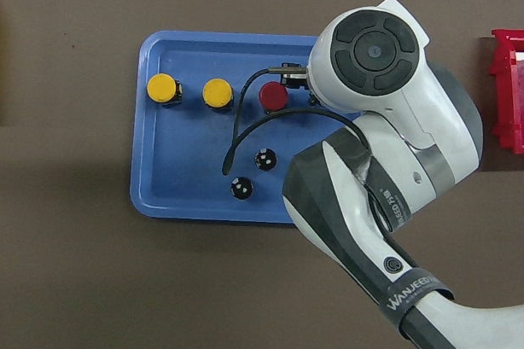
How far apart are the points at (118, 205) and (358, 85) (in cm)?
51.3
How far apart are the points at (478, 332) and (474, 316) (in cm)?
1.2
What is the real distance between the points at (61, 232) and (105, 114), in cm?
18.0
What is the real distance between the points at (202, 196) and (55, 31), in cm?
33.1
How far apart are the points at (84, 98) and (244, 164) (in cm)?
25.3
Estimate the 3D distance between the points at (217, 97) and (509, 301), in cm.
49.8
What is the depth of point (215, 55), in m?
0.860
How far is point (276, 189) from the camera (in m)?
0.839
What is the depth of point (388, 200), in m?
0.474
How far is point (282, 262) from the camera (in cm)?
83.5
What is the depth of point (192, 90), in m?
0.852
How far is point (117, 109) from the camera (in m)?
0.854
